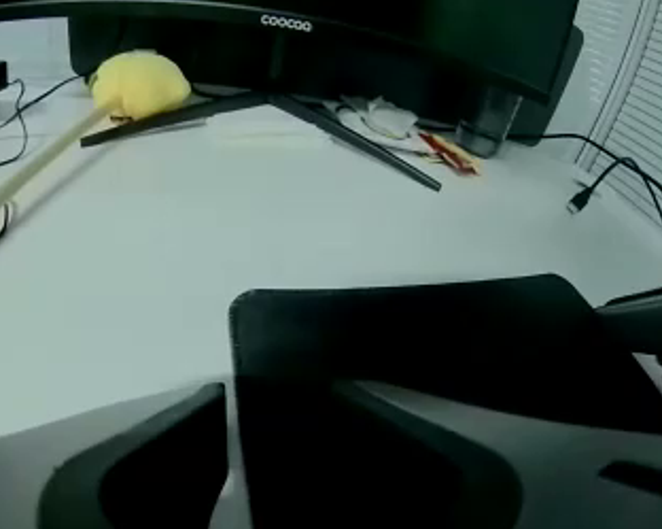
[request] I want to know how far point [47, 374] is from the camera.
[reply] about 9.2 centimeters
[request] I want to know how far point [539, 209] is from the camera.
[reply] about 34.6 centimeters
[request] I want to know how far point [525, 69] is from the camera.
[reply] about 28.0 centimeters
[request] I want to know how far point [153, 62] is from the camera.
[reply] about 22.5 centimeters
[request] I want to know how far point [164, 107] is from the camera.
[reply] about 24.6 centimeters
